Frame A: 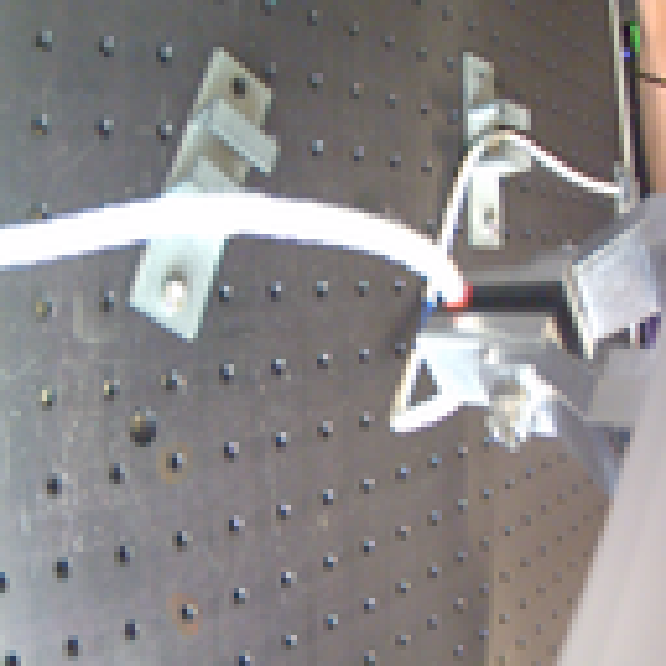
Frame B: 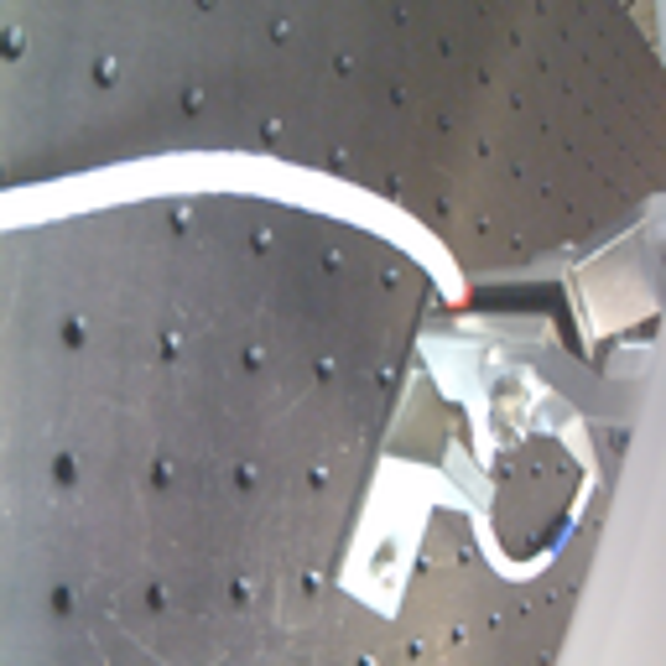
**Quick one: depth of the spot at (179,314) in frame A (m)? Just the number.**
0.203

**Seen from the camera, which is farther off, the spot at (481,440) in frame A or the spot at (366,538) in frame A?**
spot at (481,440) in frame A

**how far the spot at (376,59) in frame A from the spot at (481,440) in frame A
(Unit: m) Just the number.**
0.176

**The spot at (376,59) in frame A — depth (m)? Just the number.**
0.266

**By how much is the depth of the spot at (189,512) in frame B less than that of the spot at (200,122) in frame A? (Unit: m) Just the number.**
0.066

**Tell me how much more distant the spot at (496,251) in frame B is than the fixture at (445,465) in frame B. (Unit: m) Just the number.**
0.062

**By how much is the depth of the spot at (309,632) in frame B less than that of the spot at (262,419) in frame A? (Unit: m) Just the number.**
0.073

